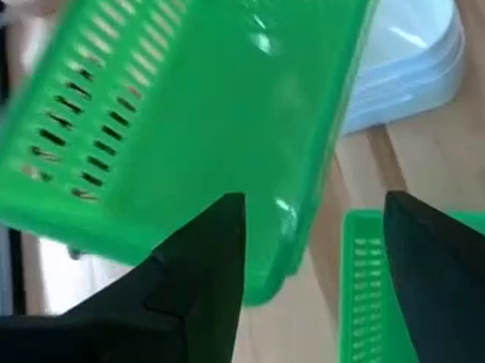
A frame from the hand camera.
Operator: how much further forward from the gripper tips to the green basket @ (176, 107)
(Unit: centimeters) No need to be exact. Leave out the unit.
Robot: 11
Operator: What side-to-side motion aligns the claw with the green basket @ (176, 107) (centimeters)? No need to be exact. Leave out the unit. Positive means right.
Robot: -5
